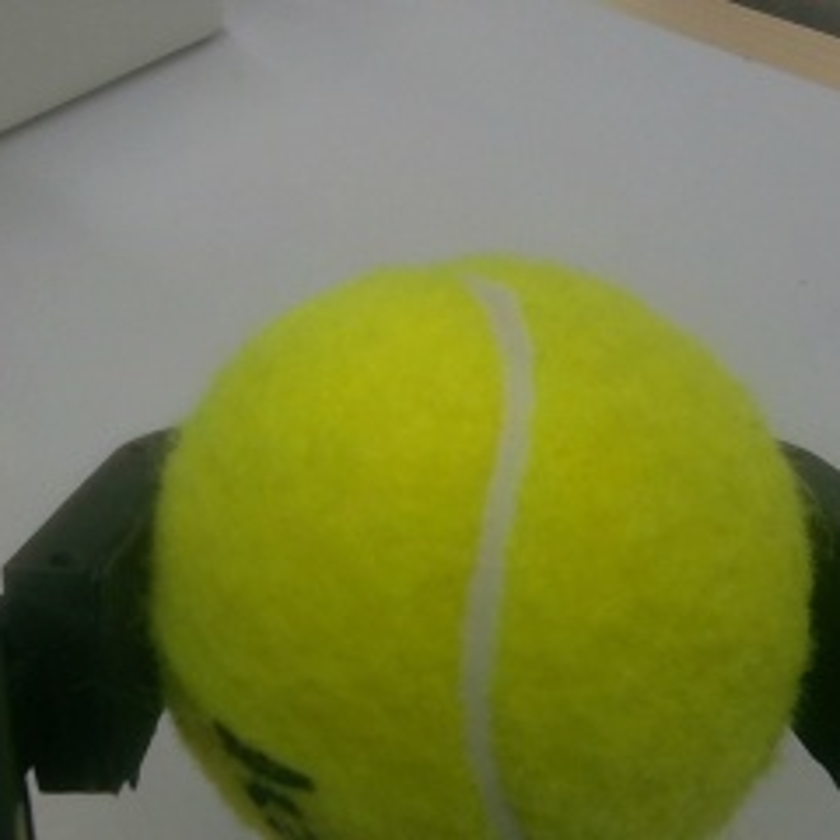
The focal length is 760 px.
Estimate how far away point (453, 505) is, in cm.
5.9
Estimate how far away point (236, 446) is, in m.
0.067
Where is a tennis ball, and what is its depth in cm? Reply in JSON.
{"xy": [484, 582], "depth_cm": 5.8}
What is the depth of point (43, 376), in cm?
23.0
